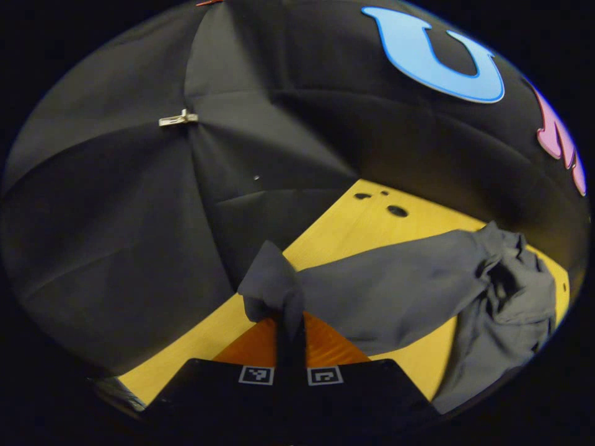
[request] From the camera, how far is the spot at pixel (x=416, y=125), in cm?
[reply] 33.5 cm
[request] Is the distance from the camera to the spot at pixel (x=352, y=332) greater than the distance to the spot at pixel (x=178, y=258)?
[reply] no
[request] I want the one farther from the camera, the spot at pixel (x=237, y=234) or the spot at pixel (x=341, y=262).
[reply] the spot at pixel (x=237, y=234)
